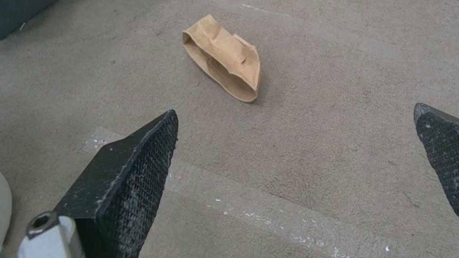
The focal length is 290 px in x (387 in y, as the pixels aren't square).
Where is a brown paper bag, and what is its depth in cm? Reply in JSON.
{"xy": [223, 55], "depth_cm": 56.4}
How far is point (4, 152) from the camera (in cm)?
49.9
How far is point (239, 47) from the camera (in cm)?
57.8
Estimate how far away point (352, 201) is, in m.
0.447
